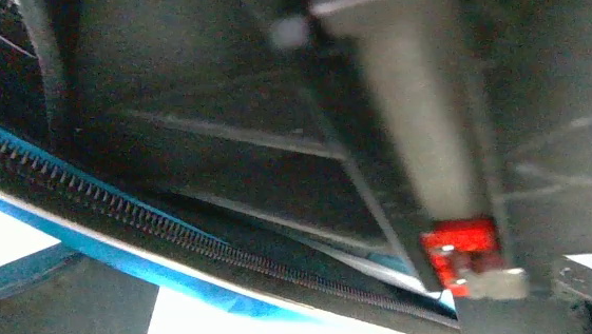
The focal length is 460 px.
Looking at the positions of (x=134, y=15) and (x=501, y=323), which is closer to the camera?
(x=134, y=15)

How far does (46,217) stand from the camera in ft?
0.266

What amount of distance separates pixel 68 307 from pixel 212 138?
0.046 metres

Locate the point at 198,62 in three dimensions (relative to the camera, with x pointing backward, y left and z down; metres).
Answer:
(-0.064, 0.013, -0.015)

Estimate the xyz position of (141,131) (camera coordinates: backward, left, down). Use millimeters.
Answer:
(-81, 27, -6)

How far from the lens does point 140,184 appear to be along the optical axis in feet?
0.312

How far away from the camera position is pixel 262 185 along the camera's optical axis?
8.1 cm

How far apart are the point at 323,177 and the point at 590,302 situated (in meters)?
0.046

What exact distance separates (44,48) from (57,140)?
0.026 metres

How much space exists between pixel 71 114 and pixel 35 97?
0.033 ft

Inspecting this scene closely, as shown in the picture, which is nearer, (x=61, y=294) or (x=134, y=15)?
(x=134, y=15)

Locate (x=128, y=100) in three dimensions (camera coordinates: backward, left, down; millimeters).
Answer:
(-74, 27, -11)

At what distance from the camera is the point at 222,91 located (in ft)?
0.219

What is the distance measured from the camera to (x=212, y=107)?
6.7cm

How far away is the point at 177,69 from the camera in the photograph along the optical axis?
6.6cm

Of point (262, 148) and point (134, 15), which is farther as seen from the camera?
point (262, 148)

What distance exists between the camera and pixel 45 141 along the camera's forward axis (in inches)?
3.36

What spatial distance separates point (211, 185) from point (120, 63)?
0.029 m

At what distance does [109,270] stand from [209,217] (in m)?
0.028

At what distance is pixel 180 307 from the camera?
28.9cm

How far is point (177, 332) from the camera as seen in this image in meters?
0.293
